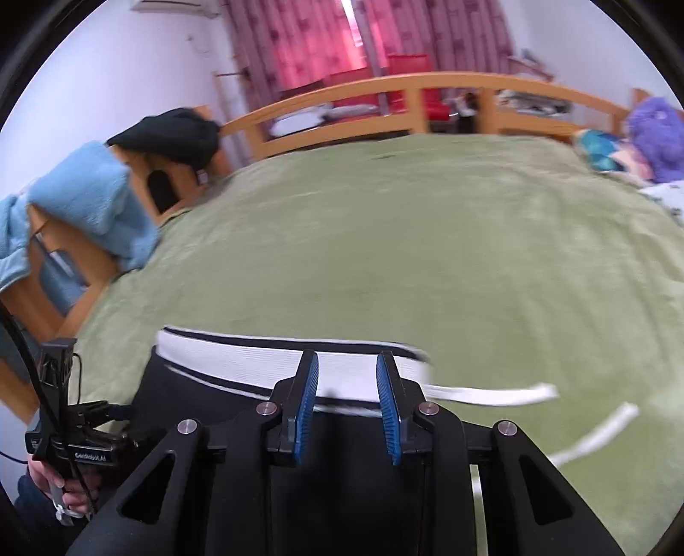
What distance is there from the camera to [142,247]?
0.572m

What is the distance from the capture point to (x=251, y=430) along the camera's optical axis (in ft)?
0.215

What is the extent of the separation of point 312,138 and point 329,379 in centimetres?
97.2

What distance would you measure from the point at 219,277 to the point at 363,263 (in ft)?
0.814

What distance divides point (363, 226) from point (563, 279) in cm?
31.3

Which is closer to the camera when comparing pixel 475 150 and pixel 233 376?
pixel 233 376

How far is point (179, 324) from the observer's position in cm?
34.6

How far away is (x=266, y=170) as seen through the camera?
0.866 meters

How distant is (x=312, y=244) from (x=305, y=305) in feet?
0.442

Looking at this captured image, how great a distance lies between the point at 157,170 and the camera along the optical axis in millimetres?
711

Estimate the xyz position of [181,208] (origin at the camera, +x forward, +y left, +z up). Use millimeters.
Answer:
(838, 642, 318)

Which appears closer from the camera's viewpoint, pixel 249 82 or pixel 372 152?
pixel 372 152

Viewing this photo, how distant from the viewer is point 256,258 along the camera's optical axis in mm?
428

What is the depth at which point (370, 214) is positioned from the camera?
0.451 metres

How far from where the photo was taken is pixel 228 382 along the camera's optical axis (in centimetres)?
17.2

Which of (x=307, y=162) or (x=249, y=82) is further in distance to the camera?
(x=249, y=82)

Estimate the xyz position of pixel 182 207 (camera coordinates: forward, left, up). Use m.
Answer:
(0.845, 0.641, 0.327)

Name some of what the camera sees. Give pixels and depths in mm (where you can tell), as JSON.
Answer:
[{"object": "dark garment", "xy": [170, 132], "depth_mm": 577}, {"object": "purple plush toy", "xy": [654, 137]}, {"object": "pants", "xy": [213, 410], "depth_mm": 165}, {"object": "wooden bed rail", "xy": [406, 89], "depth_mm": 681}, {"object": "blue towel", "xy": [94, 200]}, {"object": "waistband", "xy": [240, 355], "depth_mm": 182}]
